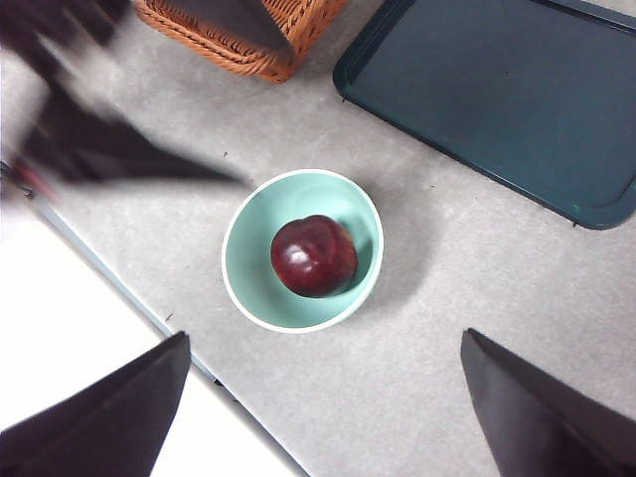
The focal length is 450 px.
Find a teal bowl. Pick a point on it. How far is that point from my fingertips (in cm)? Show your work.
Where the fingertips would meet: at (329, 344), depth ≈ 12.3 cm
Teal bowl: at (296, 194), depth ≈ 35.2 cm
Ahead = object depth - fingertip depth = 35.2 - 12.3 = 22.9 cm
Right of the fingertips ≈ -2.4 cm
Down from the fingertips ≈ -6.3 cm
Total distance = sqrt(ahead^2 + right^2 + down^2) = sqrt(22.9^2 + (-2.4)^2 + (-6.3)^2) = 23.9 cm
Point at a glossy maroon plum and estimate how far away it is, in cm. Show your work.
Pixel: (314, 257)
Edges: (273, 267), (354, 246)
Span in the image = sqrt((354 - 273)^2 + (267 - 246)^2) = 84 px
Real span ≈ 6.0 cm
Distance = focal length * real span / span in the image = 450 * 6.0 / 84 = 32.1 cm
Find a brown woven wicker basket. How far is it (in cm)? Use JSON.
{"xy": [301, 19], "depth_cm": 36.0}
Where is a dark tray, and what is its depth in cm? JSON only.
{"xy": [518, 86], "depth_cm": 35.7}
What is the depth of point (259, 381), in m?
0.347
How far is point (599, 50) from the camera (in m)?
0.346
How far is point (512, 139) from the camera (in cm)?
34.5
